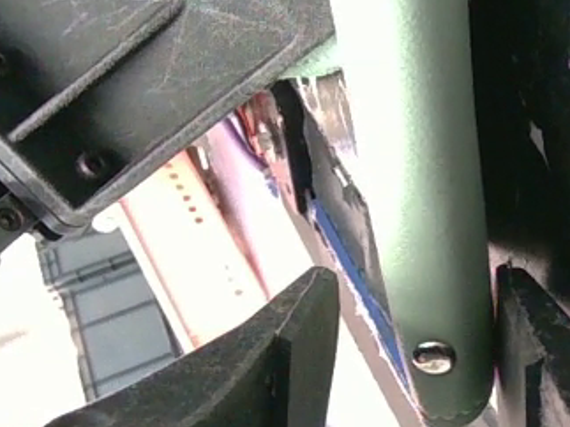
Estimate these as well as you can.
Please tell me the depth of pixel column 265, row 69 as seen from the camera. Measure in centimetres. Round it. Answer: 17 centimetres
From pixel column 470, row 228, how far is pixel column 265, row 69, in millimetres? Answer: 69 millimetres
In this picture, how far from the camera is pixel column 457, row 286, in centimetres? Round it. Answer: 12 centimetres
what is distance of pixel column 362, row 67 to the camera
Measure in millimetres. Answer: 104 millimetres
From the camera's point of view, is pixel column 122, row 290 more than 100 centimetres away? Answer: yes
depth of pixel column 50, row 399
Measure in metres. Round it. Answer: 2.70 metres
